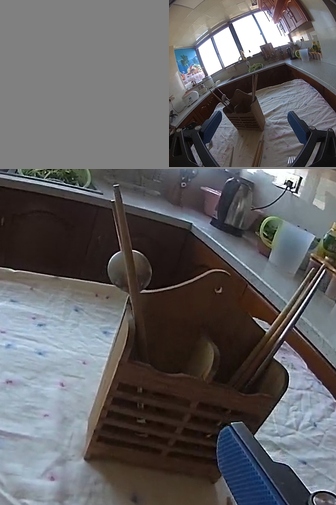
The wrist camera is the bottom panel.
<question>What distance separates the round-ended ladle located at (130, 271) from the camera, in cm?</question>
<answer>27.4 cm</answer>
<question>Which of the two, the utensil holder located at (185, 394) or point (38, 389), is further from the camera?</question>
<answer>Point (38, 389)</answer>
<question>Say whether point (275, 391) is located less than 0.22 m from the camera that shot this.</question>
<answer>No</answer>
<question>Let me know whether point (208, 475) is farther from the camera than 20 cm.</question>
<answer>Yes</answer>
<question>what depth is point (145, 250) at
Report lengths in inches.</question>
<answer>53.1 in</answer>
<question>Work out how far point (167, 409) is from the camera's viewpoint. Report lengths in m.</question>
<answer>0.296 m</answer>
